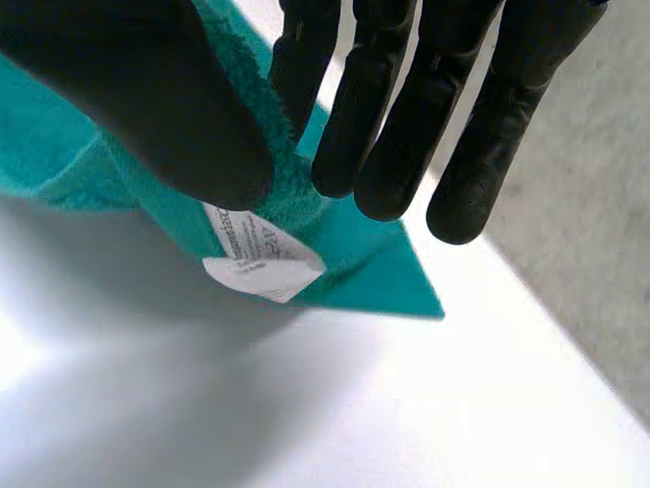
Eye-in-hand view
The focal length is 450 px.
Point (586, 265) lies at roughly 0.575 m from the camera.
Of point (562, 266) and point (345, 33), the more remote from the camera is point (345, 33).
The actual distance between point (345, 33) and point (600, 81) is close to 0.387 m.
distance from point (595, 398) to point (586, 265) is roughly 0.160 m
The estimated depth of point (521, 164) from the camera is 0.604 m.
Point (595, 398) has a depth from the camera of 0.528 m.
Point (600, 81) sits 0.536 m from the camera.
